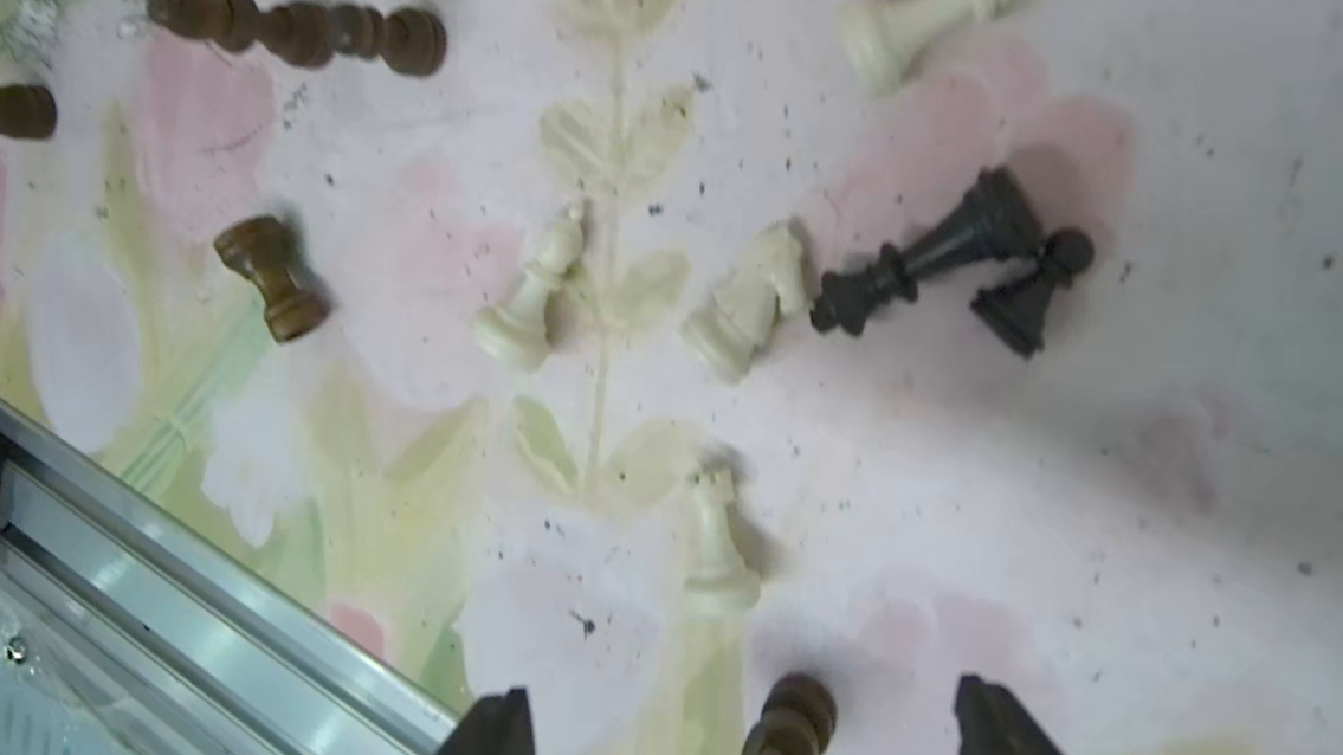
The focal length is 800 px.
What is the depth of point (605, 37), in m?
0.18
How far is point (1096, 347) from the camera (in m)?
0.15
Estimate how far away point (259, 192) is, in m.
0.23
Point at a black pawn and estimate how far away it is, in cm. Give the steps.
Location: (1015, 304)
Edges: (996, 334), (1090, 240)
Apparent size = sqrt((1090 - 996)^2 + (334 - 240)^2) = 133 px
Actual size ≈ 2.4 cm
Depth = focal length * actual size / apparent size = 800 * 2.4 / 133 = 14.4 cm
